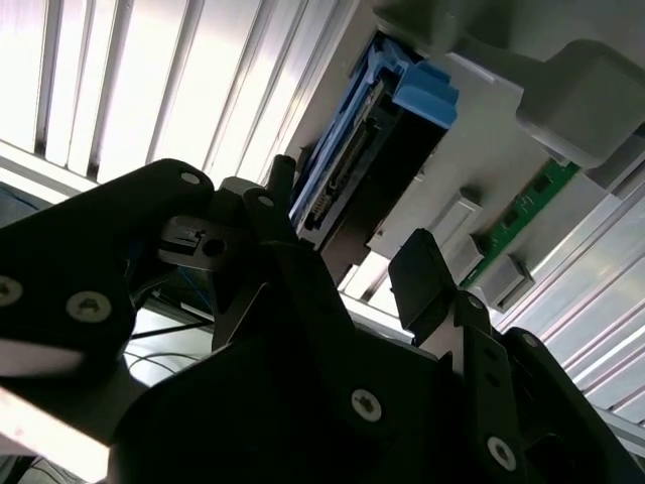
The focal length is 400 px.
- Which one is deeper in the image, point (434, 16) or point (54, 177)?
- Point (54, 177)
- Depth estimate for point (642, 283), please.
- Approx. 311 millimetres
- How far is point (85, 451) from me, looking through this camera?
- Approx. 59 millimetres
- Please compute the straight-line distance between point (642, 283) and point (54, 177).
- Approx. 468 millimetres
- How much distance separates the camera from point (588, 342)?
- Approx. 346 millimetres
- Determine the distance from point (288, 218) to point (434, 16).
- Approx. 180 millimetres
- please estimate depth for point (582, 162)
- Approx. 123 millimetres
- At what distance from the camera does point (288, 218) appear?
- Approx. 111 millimetres
